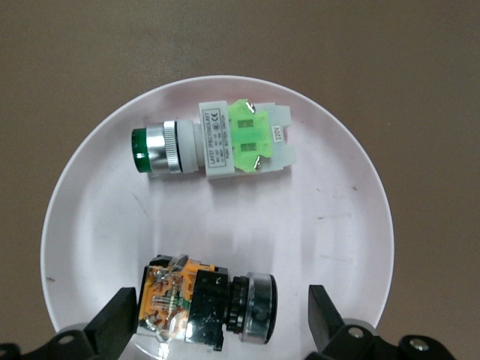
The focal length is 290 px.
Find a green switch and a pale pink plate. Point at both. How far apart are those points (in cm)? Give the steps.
Green switch: pixel (213, 140), depth: about 14.4 cm
Pale pink plate: pixel (338, 225), depth: about 17.8 cm
Offset across the image: about 8.7 cm
Depth offset = 17.8 - 14.4 = 3.4 cm
Total distance = sqrt(offset across the image^2 + depth offset^2) = sqrt(8.7^2 + 3.4^2) = 9.3 cm
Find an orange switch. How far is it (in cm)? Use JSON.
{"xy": [205, 300], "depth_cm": 14.0}
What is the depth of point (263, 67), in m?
0.178
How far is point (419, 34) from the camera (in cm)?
19.2
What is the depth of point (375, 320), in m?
0.161
